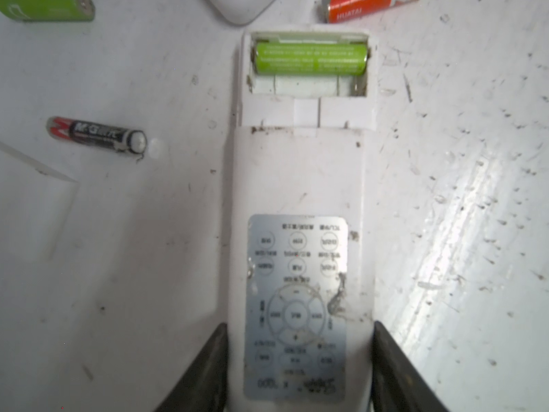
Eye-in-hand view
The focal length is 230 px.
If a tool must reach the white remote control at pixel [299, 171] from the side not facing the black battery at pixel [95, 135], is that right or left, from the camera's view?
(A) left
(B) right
B
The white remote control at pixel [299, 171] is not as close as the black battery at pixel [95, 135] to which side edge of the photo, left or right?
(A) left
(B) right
A
